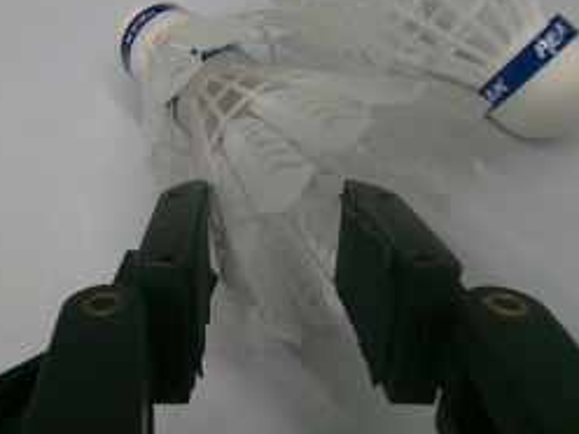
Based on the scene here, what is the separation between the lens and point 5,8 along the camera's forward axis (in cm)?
17.8

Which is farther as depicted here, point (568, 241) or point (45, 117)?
point (45, 117)

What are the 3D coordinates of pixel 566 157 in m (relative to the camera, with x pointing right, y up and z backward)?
(0.068, 0.015, -0.133)

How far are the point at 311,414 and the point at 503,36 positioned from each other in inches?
3.71

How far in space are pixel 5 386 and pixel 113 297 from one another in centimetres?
1.7

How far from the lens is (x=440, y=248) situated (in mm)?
78

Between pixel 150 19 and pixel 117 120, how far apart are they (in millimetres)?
39

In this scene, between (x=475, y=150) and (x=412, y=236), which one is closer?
(x=412, y=236)

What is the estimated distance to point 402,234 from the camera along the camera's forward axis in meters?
0.08

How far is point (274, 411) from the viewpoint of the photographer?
0.385ft

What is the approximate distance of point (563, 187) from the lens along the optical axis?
130mm

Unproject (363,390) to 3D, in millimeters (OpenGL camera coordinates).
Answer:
(16, -39, -117)

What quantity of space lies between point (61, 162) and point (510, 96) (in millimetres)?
123

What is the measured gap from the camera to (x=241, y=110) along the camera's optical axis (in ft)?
0.33

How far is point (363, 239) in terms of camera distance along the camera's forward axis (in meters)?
0.09

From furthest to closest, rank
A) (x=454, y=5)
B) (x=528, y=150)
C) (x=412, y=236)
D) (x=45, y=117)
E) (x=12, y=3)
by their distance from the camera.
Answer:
(x=12, y=3), (x=45, y=117), (x=528, y=150), (x=454, y=5), (x=412, y=236)

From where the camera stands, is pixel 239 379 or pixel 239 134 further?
pixel 239 379

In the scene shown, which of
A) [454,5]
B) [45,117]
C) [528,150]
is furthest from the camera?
[45,117]

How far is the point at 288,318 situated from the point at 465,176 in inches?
2.16

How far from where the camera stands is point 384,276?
0.08m

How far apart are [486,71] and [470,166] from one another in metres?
0.02

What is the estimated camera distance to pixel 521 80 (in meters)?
0.12

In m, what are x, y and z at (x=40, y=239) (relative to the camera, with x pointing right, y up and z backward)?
(-0.072, -0.007, -0.141)
